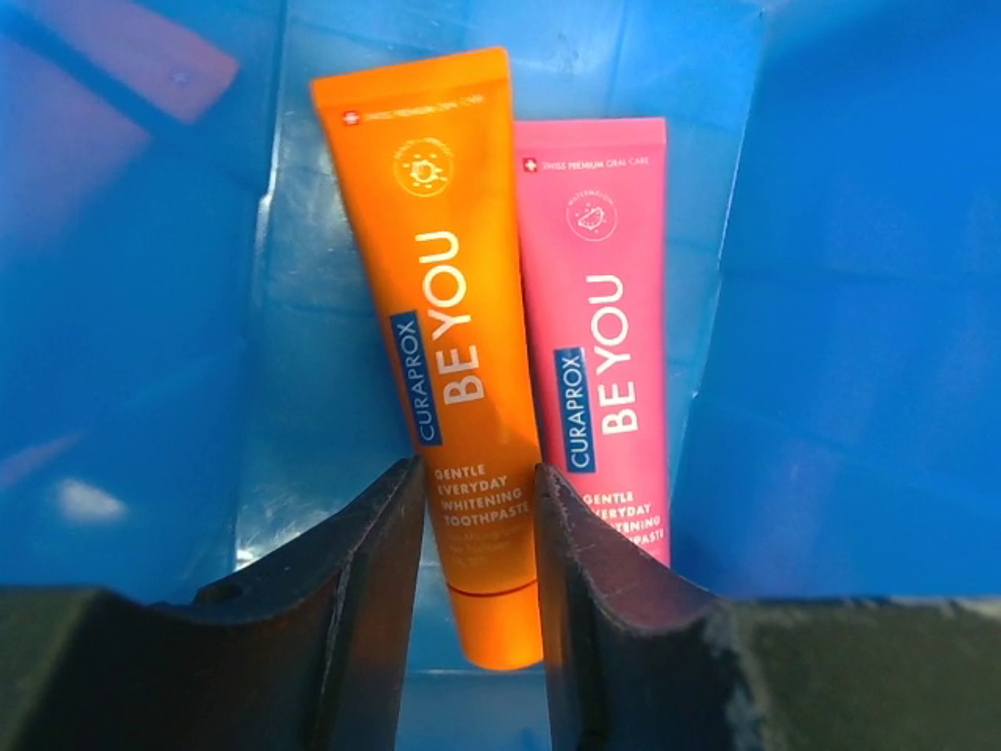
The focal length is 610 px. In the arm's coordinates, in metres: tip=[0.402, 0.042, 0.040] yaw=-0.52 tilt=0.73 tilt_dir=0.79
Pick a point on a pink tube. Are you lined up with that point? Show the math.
Pink tube: at (602, 346)
Spot straight below the gripper: (476, 481)
Error right in the picture: about 0.033 m
Error up in the picture: about 0.033 m
Picture right, in the arm's axes = (cos(yaw), sin(yaw)) = (cos(-0.52), sin(-0.52)) = (0.868, -0.497)
Picture up, in the arm's axes = (-sin(yaw), cos(yaw)) = (0.497, 0.868)
Move = error right * picture right + error up * picture up = 0.033 * (0.868, -0.497) + 0.033 * (0.497, 0.868) = (0.045, 0.012) m
New position = tip + move = (0.402, 0.042) + (0.045, 0.012) = (0.447, 0.054) m
Length of the move = sqrt(0.045^2 + 0.012^2) = 0.047 m
Lined up (within 0.02 m)? 0.047 >= 0.02, so no
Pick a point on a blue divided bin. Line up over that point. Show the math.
Blue divided bin: at (876, 313)
Spot straight below the gripper: (476, 481)
Error right in the picture: about 0.076 m
Error up in the picture: about 0.041 m
Picture right, in the arm's axes = (cos(yaw), sin(yaw)) = (cos(-0.52), sin(-0.52)) = (0.868, -0.497)
Picture up, in the arm's axes = (-sin(yaw), cos(yaw)) = (0.497, 0.868)
Move = error right * picture right + error up * picture up = 0.076 * (0.868, -0.497) + 0.041 * (0.497, 0.868) = (0.086, -0.002) m
New position = tip + move = (0.402, 0.042) + (0.086, -0.002) = (0.488, 0.040) m
Length of the move = sqrt(0.086^2 + (-0.002)^2) = 0.086 m
Lined up before moving (within 0.02 m)? 0.086 >= 0.02, so no
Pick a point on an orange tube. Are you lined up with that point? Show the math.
Orange tube: at (446, 313)
Spot straight below the gripper: (476, 481)
Error right in the picture: about -0.007 m
Error up in the picture: about 0.041 m
Picture right, in the arm's axes = (cos(yaw), sin(yaw)) = (cos(-0.52), sin(-0.52)) = (0.868, -0.497)
Picture up, in the arm's axes = (-sin(yaw), cos(yaw)) = (0.497, 0.868)
Move = error right * picture right + error up * picture up = -0.007 * (0.868, -0.497) + 0.041 * (0.497, 0.868) = (0.014, 0.039) m
New position = tip + move = (0.402, 0.042) + (0.014, 0.039) = (0.416, 0.081) m
Length of the move = sqrt(0.014^2 + 0.039^2) = 0.041 m
Lined up (within 0.02 m)? 0.041 >= 0.02, so no
